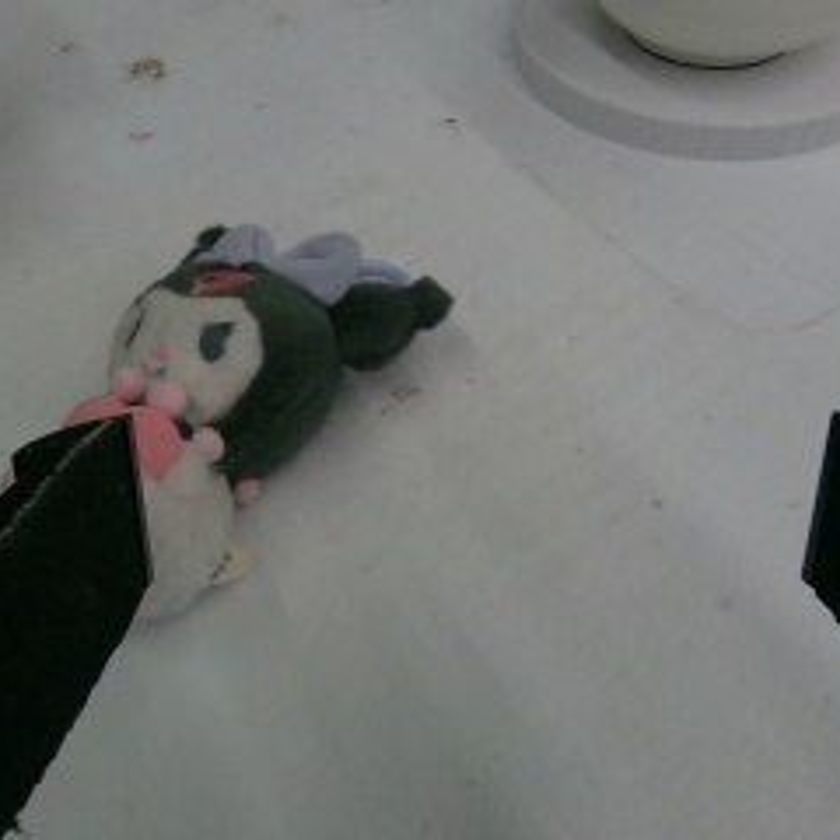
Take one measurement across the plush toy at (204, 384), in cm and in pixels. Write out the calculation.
Physical size ~ 6.0 cm
Edge pixels: (119, 318), (294, 453)
Size in pixels = sqrt((294 - 119)**2 + (453 - 318)**2) = 221 px
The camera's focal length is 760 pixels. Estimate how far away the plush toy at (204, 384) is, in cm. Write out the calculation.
Depth = focal length * physical size / size in pixels = 760 * 6.0 / 221 = 20.6 cm
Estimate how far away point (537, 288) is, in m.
0.264
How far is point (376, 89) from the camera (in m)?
0.344
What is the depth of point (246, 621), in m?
0.202
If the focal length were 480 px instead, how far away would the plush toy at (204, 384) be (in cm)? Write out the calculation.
Depth = focal length * physical size / size in pixels = 480 * 6.0 / 221 = 13.0 cm
